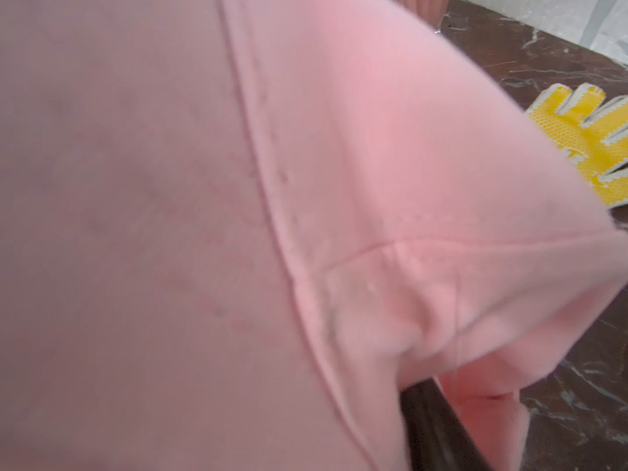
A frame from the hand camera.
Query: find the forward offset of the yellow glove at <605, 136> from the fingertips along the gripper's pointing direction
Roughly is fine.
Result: 25 cm
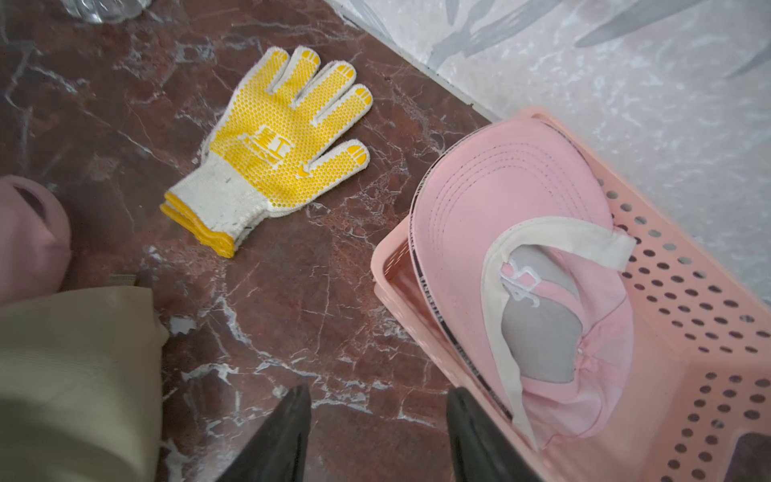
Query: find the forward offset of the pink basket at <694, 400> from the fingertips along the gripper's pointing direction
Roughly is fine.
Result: 10 cm
